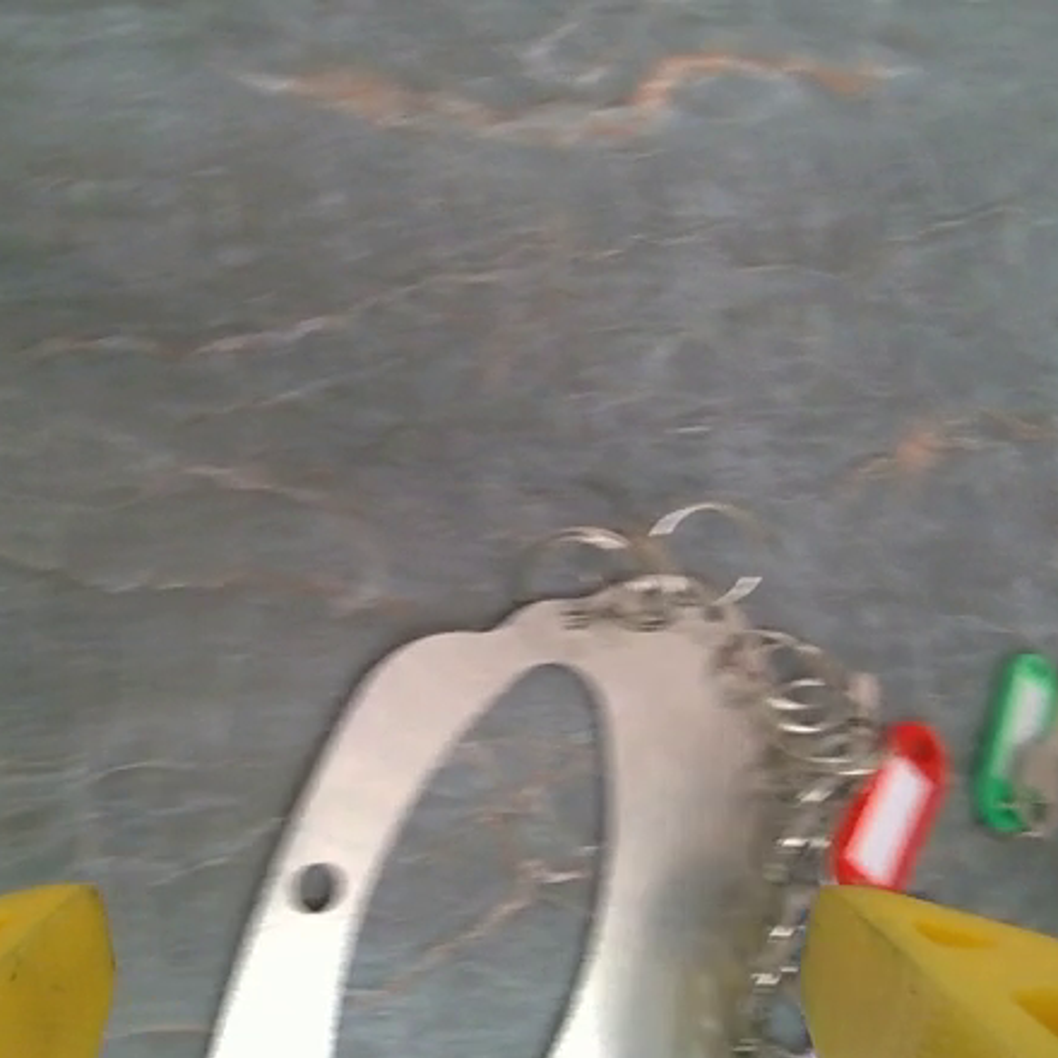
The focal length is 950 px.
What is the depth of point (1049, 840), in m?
0.256
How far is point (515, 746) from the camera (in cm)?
19.4
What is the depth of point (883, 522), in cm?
24.1
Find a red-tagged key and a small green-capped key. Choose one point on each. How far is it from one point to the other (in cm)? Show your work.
Red-tagged key: at (883, 830), depth ~ 22.7 cm
Small green-capped key: at (1023, 708), depth ~ 25.2 cm
Offset in the image plane ~ 5.6 cm
Depth offset = 25.2 - 22.7 = 2.5 cm
Total distance = sqrt(offset in the image plane**2 + depth offset**2) = sqrt(5.6**2 + 2.5**2) = 6.1 cm
